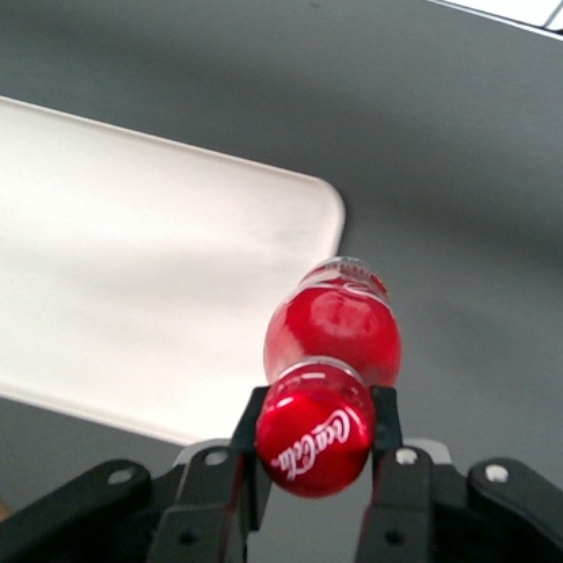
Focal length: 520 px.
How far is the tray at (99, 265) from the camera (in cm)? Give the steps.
Real span ≈ 26.8 cm
Opposite edges: (74, 414), (146, 136)
Span in the image = √((146 − 74)² + (414 − 136)²) = 287 px
Distance = focal length × real span ÷ span in the image = 520 × 26.8 ÷ 287 = 48.6 cm
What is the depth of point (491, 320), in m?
0.481
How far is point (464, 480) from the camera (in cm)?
10.6
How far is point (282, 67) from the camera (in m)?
0.475
